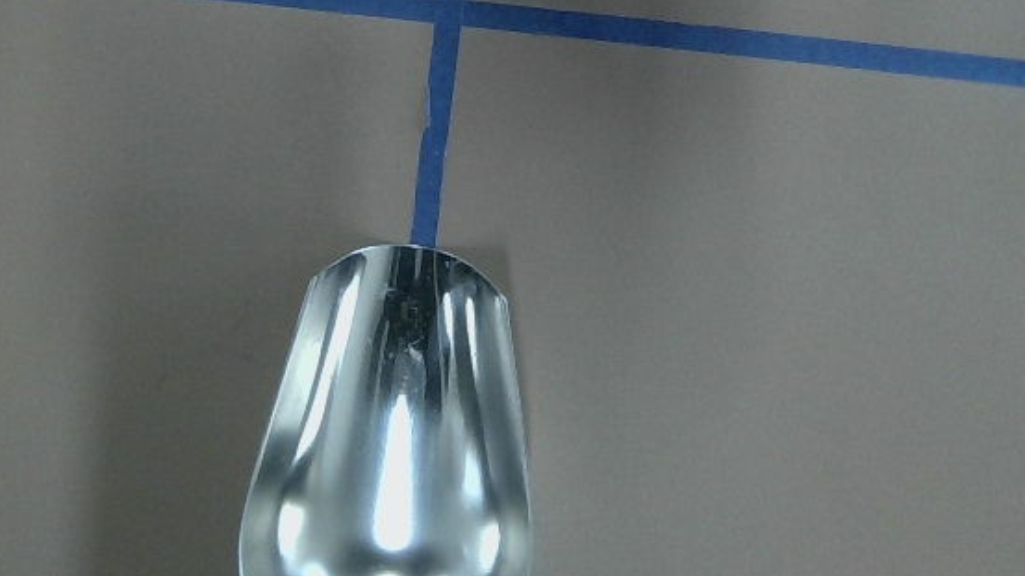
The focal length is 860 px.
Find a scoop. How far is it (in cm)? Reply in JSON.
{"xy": [388, 512], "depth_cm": 29.7}
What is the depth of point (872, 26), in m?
0.32
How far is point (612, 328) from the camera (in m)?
0.33
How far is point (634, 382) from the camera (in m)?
0.33
